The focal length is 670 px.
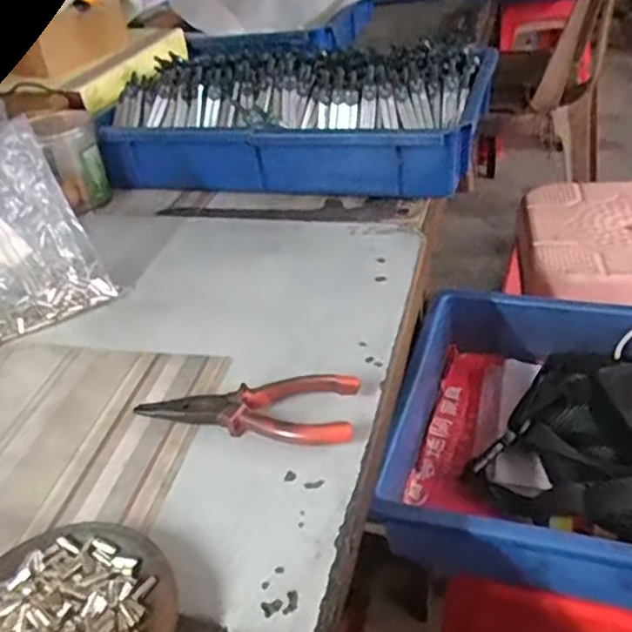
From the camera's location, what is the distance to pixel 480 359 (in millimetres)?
705

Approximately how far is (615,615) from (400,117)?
0.478m

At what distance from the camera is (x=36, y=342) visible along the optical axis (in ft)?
1.764

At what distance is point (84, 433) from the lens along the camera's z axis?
446mm

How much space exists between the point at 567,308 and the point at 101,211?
503 millimetres

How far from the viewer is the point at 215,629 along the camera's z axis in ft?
1.068

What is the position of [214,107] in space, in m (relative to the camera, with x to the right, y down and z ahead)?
(-0.113, -0.232, 0.745)

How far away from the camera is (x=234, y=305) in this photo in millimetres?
558

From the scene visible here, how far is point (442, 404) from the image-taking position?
67.4 centimetres

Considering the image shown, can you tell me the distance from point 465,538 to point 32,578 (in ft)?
0.922

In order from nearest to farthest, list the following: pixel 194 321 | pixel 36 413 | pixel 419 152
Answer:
pixel 36 413 < pixel 194 321 < pixel 419 152

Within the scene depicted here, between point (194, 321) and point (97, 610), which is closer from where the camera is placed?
point (97, 610)

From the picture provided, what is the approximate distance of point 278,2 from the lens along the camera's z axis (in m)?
1.187

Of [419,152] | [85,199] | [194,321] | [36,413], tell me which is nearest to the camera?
[36,413]

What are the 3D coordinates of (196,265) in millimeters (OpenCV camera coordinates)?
(-108, -46, 604)

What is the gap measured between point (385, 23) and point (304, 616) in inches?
47.63

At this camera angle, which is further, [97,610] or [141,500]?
[141,500]

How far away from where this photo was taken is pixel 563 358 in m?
0.675

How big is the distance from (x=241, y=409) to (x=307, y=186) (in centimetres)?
35.1

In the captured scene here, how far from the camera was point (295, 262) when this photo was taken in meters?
0.600

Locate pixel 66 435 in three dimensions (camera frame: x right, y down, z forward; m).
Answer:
(-0.166, 0.080, 0.446)

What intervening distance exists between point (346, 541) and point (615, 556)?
191mm

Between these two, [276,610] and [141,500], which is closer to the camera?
[276,610]
